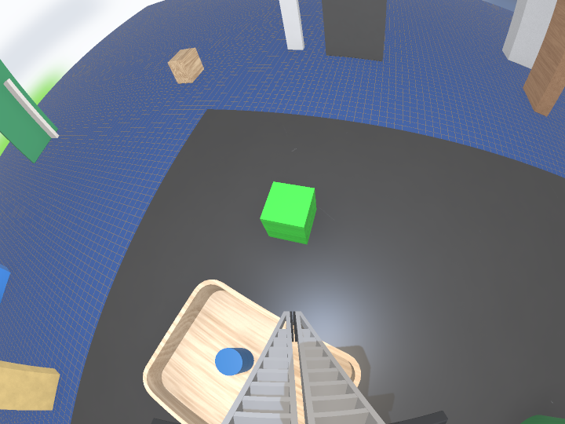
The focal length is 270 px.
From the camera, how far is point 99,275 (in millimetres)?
1041

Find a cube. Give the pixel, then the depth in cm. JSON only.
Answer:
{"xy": [289, 212], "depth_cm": 22.5}

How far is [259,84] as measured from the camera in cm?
149.9

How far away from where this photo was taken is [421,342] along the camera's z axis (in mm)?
189

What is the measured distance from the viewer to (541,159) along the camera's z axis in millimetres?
956

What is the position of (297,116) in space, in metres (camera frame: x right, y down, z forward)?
(0.020, -0.126, 0.335)

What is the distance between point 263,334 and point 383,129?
267mm

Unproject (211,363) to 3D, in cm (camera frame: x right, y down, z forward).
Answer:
(-6.3, 13.5, 20.6)

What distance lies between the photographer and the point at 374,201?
0.260m

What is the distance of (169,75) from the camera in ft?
5.900

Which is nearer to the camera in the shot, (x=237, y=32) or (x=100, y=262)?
(x=100, y=262)

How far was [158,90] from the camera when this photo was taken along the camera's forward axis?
170.8 centimetres

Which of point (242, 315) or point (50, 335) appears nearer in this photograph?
point (242, 315)

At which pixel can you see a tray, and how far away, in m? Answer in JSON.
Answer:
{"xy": [196, 348], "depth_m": 0.214}

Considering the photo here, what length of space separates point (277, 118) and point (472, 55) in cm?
216.0

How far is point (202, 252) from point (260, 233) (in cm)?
6.4

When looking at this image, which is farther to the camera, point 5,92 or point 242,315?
point 5,92

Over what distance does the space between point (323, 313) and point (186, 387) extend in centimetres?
14.5

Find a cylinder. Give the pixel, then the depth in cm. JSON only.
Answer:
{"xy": [234, 360], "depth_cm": 17.5}

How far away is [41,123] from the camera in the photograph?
1619 mm
